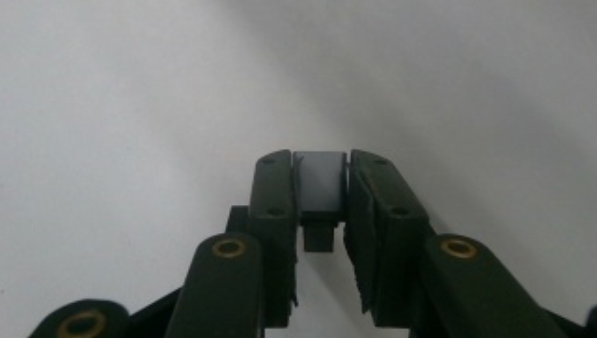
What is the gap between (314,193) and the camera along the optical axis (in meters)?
0.109

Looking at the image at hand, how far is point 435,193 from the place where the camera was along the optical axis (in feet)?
0.427

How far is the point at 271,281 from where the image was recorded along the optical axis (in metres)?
0.079

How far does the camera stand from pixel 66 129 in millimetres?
148

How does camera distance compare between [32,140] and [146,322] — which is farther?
[32,140]

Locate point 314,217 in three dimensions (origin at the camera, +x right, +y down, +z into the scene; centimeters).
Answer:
(0.4, 1.3, 10.5)

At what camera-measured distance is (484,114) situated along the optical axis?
5.41 inches

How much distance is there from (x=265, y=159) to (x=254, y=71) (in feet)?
0.166

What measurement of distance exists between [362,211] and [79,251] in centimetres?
9.9

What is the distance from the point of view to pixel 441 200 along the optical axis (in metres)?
0.129

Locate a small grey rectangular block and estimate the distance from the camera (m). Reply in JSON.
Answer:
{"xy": [319, 183], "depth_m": 0.111}

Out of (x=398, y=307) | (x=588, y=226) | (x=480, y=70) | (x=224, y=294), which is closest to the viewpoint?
(x=224, y=294)

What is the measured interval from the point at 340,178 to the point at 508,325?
2.45 inches

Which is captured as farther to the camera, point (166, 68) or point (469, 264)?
point (166, 68)

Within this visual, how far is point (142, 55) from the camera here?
156 mm

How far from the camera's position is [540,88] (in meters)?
0.139

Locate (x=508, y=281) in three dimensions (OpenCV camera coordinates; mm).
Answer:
(33, 18, 64)

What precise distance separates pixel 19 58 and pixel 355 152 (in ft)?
0.465
